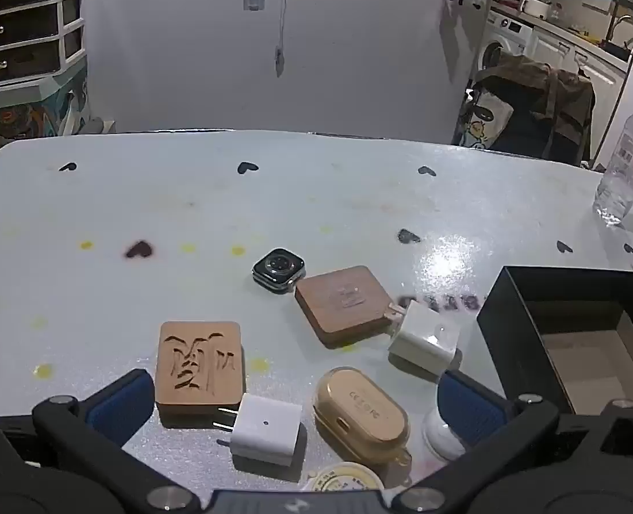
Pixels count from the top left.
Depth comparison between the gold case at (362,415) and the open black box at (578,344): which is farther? the open black box
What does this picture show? It shows a white table with small items such as plug adapters, brown blocks and an open black box in front of a robot gripper.
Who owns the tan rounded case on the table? I can't tell from the image.
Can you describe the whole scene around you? I'm looking over a glossy white table marked with dark hearts and yellow spots, with my gripper's blue-padded fingers at the bottom. On it are two brown square blocks, two white plug adapters, a tan rounded case, a small black square gadget and an open black box. Behind the table are a pale wall, a drawer unit on the left and a washing machine on the right.
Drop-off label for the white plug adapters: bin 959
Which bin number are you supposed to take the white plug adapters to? Bin 959
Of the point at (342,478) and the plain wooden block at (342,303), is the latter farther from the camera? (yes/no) yes
